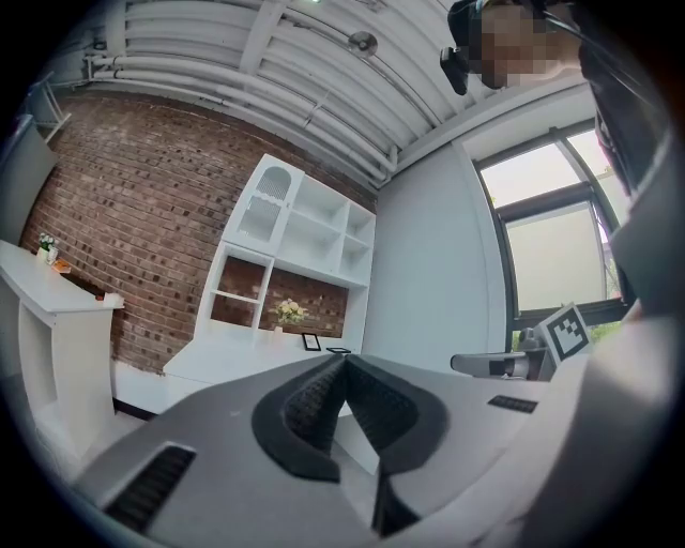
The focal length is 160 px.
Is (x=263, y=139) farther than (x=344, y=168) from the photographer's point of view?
No

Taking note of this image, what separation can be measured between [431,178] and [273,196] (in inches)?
55.73

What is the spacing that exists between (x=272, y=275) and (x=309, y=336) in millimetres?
504

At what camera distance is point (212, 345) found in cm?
57.8

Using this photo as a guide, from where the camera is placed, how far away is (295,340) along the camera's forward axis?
3.391 ft

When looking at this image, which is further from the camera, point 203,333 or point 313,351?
point 313,351

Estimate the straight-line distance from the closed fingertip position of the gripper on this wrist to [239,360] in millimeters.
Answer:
660

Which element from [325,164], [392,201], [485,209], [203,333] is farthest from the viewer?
[392,201]

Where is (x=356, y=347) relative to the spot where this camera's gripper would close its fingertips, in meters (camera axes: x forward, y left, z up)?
(0.970, -0.107, -0.480)

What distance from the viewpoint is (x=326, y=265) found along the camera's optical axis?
45.41 inches

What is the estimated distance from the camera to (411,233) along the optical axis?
4.435 feet

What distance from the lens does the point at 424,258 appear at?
118.0cm

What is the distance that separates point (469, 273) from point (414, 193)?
98.6 cm

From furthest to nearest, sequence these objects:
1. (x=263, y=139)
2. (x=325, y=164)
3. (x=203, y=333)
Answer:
(x=325, y=164), (x=263, y=139), (x=203, y=333)

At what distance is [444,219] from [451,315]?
72.5 centimetres

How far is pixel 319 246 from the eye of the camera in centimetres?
125.3

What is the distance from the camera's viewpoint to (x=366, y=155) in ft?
4.98

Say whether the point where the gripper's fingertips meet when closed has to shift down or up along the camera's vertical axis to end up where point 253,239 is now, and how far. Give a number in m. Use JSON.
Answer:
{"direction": "up", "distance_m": 0.224}

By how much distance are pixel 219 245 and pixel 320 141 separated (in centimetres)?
135.7

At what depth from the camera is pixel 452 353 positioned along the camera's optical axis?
0.81 meters

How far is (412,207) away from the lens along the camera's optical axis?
1416 millimetres

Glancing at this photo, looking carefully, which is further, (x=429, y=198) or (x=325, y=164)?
(x=325, y=164)

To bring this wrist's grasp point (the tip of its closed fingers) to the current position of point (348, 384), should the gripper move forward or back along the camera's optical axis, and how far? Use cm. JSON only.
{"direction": "back", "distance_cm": 1.8}

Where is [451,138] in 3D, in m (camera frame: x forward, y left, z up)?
(1.117, -1.073, 1.303)

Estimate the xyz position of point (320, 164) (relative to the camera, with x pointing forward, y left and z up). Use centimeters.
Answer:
(148.2, 20.8, 111.7)

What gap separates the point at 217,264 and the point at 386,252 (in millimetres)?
1376

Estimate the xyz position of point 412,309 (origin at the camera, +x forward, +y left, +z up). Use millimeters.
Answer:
(1141, -540, -284)
